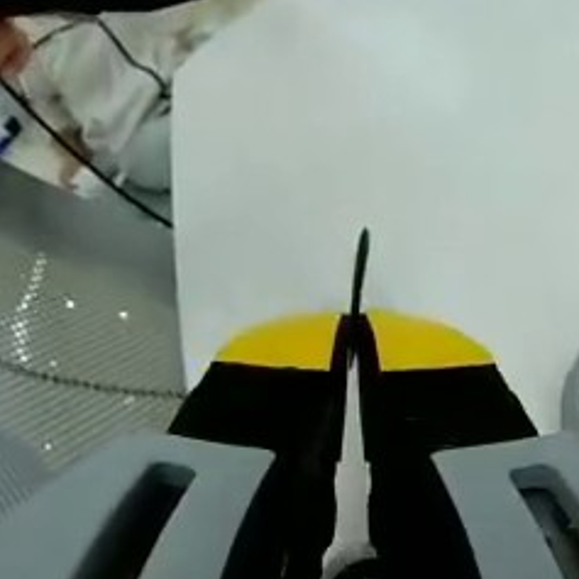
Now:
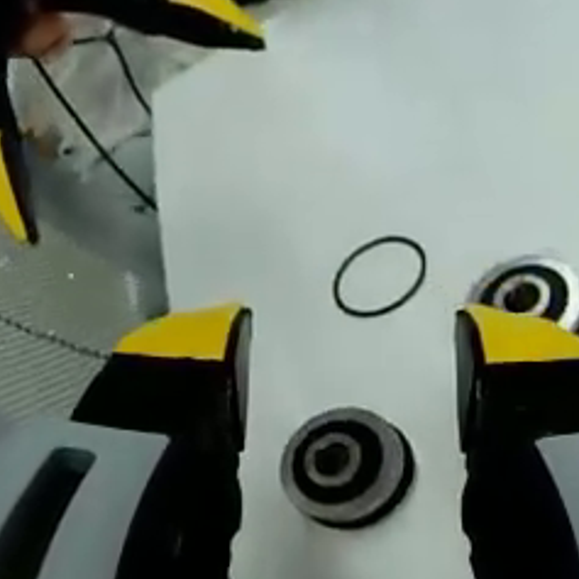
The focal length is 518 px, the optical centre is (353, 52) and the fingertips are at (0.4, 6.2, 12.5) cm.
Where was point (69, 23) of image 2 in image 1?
[22, 28]
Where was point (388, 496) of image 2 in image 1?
out of view
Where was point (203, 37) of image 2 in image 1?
[148, 0]
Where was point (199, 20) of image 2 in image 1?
out of view
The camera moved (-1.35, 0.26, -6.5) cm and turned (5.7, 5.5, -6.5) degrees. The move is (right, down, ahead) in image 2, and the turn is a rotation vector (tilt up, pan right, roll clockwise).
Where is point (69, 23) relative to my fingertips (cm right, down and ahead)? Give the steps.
Match in image 1: (22, 28)
Lens distortion: too large to triangulate
Depth ≈ 26.7 cm
Right of the camera ≈ -16.4 cm
Down from the camera ≈ -1.7 cm
From the fingertips = (right, down, depth) - fingertips = (-16.4, -1.7, 26.7) - (0.4, 6.2, 12.5) = (-16.8, -7.9, 14.2) cm
Between the fingers? no
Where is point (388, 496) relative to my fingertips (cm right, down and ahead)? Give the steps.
Match in image 1: out of view, so can't triangulate
Depth ≈ 10.8 cm
Right of the camera ≈ 1.0 cm
Down from the camera ≈ 12.8 cm
From the fingertips = (right, down, depth) - fingertips = (1.0, 12.8, 10.8) - (0.4, 6.2, 12.5) = (0.6, 6.6, -1.7) cm
Between the fingers? no
